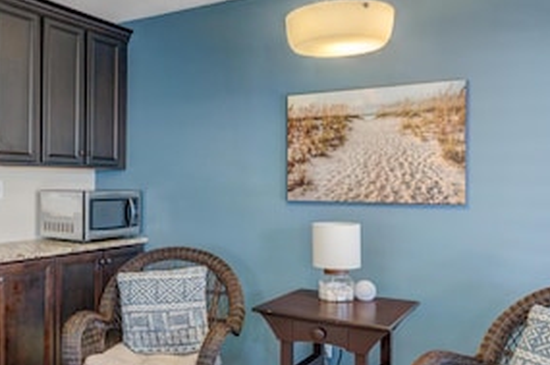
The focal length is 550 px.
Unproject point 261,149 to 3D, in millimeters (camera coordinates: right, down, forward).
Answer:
(-104, -195, 3367)

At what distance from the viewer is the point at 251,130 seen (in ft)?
11.1

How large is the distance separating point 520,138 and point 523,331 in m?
0.89

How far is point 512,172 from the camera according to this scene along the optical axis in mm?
2857

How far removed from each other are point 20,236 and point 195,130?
4.45ft

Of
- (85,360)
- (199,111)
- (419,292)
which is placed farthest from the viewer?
(199,111)

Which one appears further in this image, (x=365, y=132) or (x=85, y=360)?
(x=365, y=132)

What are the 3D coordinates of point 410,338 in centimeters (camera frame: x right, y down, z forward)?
(66, 80, 301)

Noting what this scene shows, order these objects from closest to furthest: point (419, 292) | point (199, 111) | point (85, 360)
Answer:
point (85, 360), point (419, 292), point (199, 111)

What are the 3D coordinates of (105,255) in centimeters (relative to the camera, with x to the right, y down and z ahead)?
(-108, 46, 336)

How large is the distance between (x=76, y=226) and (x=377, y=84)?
192 centimetres

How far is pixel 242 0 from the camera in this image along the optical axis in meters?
3.41

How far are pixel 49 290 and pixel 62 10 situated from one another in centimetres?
173

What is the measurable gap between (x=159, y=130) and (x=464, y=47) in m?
1.87

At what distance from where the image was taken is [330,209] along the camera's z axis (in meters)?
3.19

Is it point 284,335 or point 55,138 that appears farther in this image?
point 55,138

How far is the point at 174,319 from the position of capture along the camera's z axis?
2.80 meters

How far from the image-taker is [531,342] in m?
2.39

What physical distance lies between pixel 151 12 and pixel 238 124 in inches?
39.3

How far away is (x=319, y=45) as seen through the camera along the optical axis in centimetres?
208

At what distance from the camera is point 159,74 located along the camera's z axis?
3710 millimetres

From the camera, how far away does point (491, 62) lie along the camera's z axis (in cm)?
289

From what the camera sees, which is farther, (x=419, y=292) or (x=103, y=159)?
(x=103, y=159)
